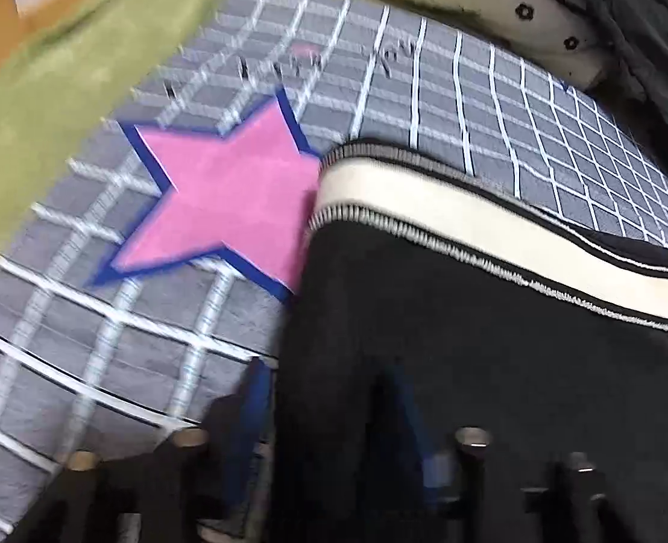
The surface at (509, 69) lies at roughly 34.0 centimetres from the camera.
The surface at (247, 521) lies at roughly 11.5 centimetres from the camera.
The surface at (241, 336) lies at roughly 15.6 centimetres from the camera.
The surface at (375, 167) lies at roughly 16.6 centimetres from the camera.
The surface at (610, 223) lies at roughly 26.2 centimetres from the camera.
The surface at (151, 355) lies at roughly 14.2 centimetres from the camera.
